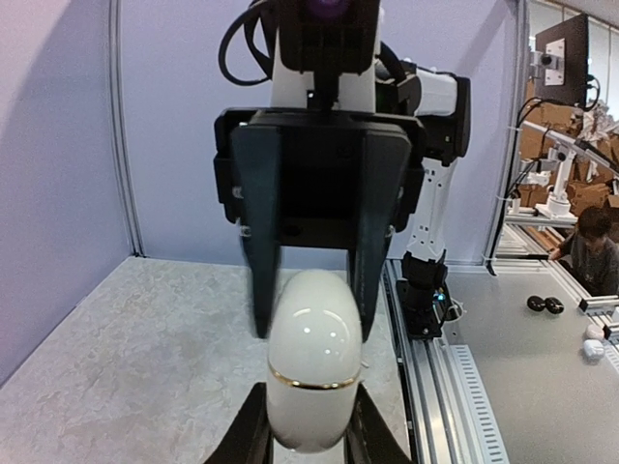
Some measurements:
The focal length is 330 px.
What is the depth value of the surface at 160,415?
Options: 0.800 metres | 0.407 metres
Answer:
0.407 metres
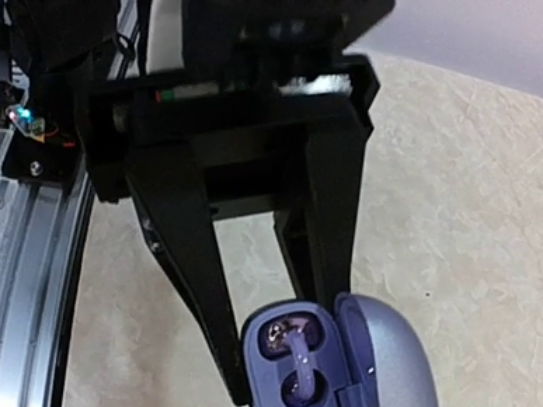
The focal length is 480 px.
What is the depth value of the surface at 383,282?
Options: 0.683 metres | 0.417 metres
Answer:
0.417 metres
